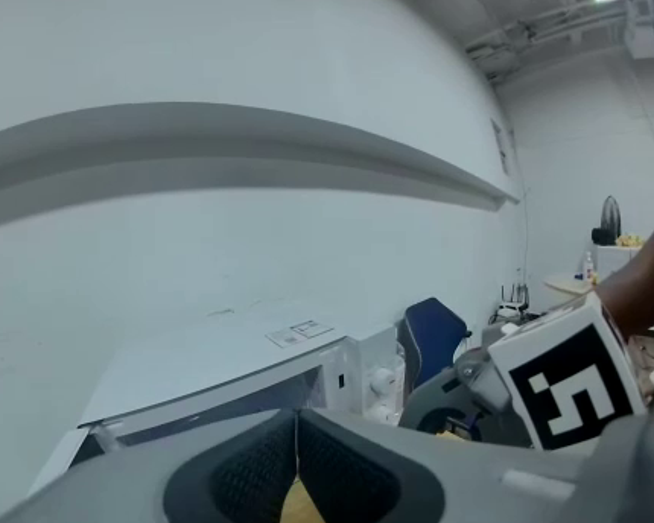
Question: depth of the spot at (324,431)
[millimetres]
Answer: It's about 78 mm away.

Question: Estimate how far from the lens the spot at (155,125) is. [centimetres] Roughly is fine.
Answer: About 43 cm from the camera.

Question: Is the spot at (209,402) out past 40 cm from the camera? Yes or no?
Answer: no

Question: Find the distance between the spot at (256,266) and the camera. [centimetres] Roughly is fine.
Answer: It's about 65 cm away.

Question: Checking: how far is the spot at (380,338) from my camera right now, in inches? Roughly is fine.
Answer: Around 13 in.

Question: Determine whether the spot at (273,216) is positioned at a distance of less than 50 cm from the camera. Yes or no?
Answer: no

